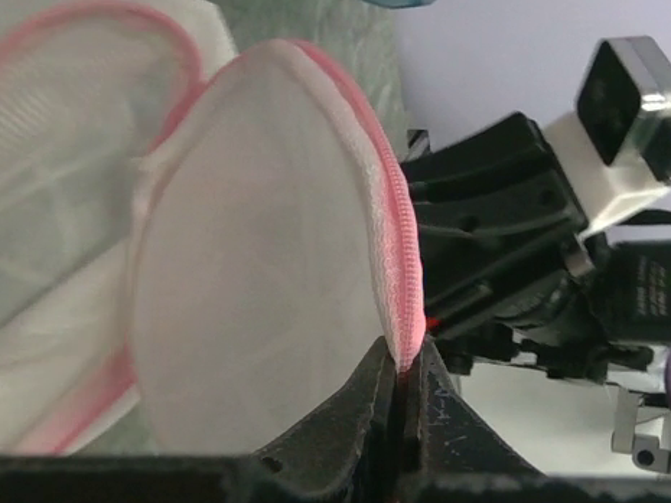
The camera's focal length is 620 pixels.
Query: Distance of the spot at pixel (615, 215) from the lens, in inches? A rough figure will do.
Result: That's 10in.
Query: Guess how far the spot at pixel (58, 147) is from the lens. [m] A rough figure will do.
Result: Depth: 0.26m.
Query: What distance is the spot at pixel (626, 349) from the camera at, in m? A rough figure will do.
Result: Its depth is about 0.37m.
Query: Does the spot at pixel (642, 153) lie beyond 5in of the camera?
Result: Yes.
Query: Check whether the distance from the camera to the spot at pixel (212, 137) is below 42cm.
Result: Yes.
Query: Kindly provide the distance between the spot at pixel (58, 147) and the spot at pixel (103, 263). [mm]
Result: 47mm or so.
